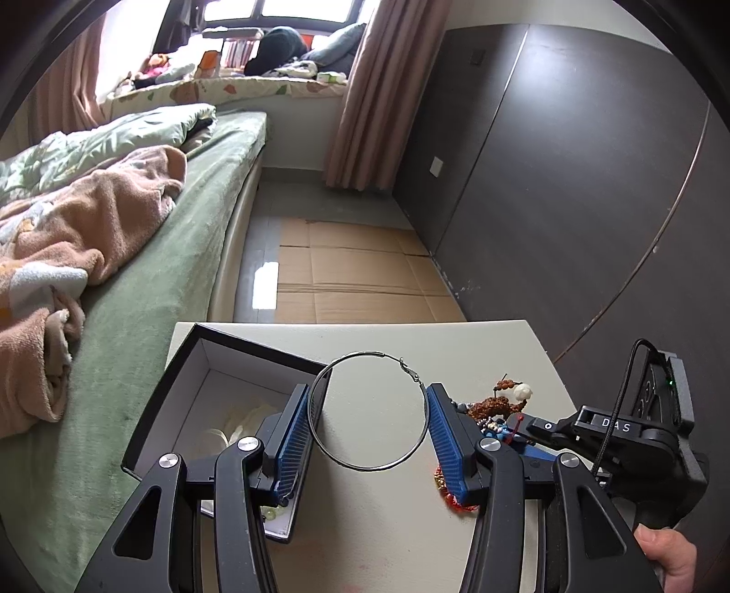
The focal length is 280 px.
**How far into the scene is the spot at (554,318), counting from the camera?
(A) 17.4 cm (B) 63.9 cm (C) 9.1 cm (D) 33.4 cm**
B

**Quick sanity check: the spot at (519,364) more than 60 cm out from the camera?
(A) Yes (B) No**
B

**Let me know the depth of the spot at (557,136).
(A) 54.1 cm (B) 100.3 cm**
A

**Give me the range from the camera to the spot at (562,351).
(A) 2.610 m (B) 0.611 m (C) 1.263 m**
B

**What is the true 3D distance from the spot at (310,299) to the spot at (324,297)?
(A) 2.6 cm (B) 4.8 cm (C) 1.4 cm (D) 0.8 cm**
B

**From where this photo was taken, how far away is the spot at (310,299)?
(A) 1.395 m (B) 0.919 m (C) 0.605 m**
B

